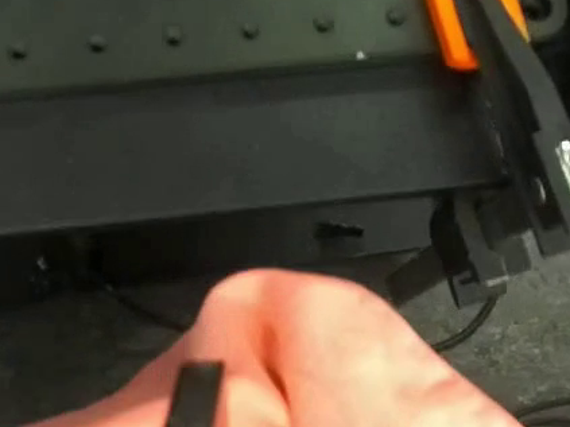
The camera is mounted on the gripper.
Depth check: which is nearer the camera, the spot at (104, 206) or the spot at (30, 399)? spot at (104, 206)
What depth does the camera see the spot at (42, 342) at? Give it in centimeters. 99.7
What's the z-distance of the spot at (6, 113) from the camera? Give it in centimeters. 32.5
Does the spot at (156, 61) lie beyond 25 centimetres of the camera? Yes
Would the spot at (28, 62) be more than 40 centimetres from the camera in this shot? No
